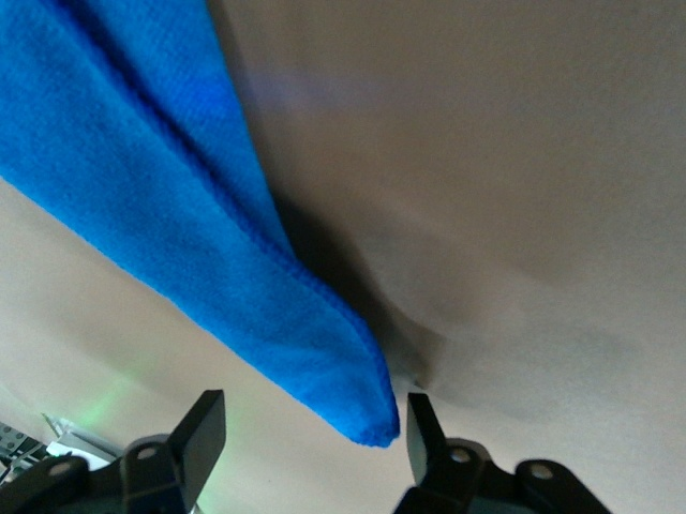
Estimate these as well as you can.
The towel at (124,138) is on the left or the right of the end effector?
left
